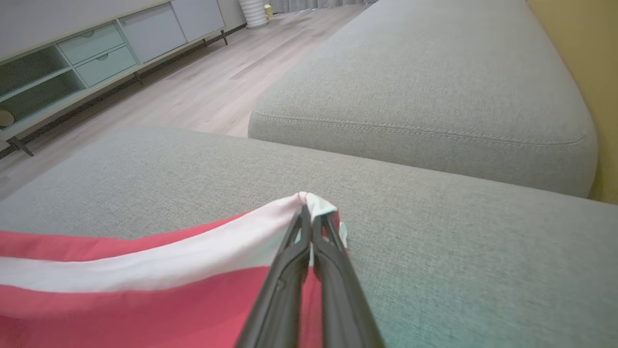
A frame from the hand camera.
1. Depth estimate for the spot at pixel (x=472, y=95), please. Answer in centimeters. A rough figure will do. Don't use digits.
Thirty-three centimetres.
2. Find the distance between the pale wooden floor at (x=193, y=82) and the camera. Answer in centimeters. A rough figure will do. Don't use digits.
One hundred seventy-seven centimetres.
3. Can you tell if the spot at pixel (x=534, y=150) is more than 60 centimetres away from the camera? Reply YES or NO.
NO.
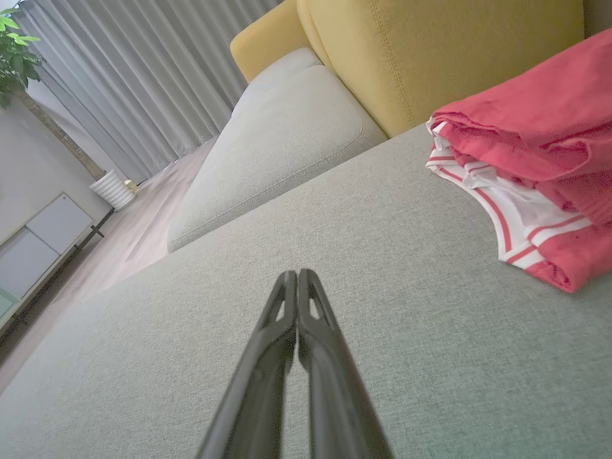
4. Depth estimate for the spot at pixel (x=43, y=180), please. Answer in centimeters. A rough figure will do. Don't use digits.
Two hundred eighty-three centimetres.
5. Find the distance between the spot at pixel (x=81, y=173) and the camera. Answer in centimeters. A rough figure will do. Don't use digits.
Three hundred twenty-seven centimetres.
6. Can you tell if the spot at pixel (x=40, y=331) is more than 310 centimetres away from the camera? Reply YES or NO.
NO.
